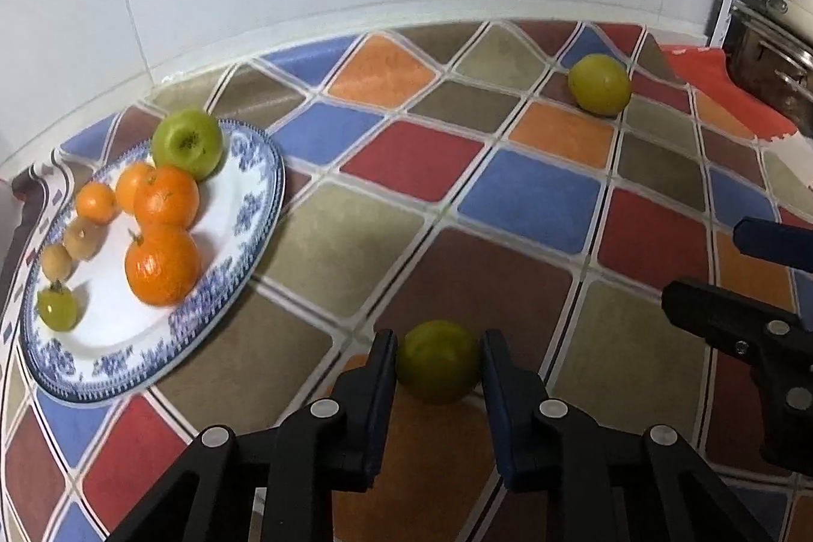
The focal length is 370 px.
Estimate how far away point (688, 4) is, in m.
0.355
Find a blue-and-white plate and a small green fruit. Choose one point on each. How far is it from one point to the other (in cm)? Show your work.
Blue-and-white plate: pixel (249, 221), depth ≈ 16.8 cm
Small green fruit: pixel (438, 368), depth ≈ 10.5 cm
Gap in the image plane ≈ 10.7 cm
Depth gap = 16.8 − 10.5 = 6.3 cm
Distance = √(gap in the image plane² + depth gap²) = √(10.7² + 6.3²) = 12.4 cm
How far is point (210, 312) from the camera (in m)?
0.133
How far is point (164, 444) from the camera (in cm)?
10.5
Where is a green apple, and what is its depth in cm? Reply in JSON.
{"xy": [189, 142], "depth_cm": 17.9}
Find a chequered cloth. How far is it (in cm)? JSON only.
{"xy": [502, 198], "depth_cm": 19.7}
